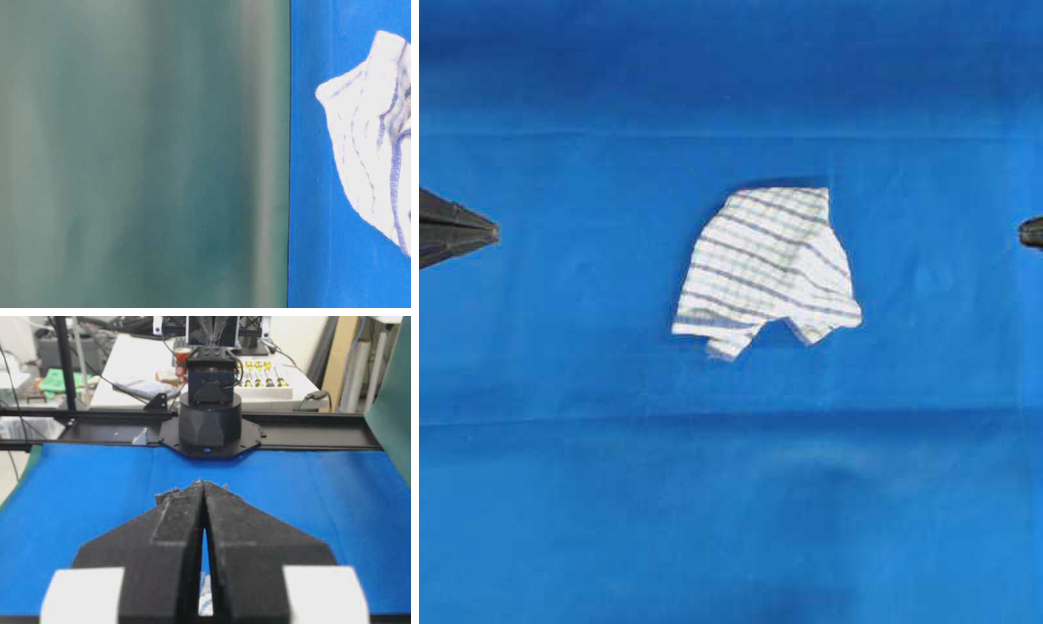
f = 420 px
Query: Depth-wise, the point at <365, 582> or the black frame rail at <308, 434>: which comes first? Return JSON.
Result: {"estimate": "point at <365, 582>"}
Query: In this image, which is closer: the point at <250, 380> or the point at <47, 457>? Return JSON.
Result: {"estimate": "point at <47, 457>"}
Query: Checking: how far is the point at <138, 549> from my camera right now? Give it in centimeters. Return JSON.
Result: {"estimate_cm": 8.6}
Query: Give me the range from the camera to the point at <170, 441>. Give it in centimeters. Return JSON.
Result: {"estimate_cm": 76.9}
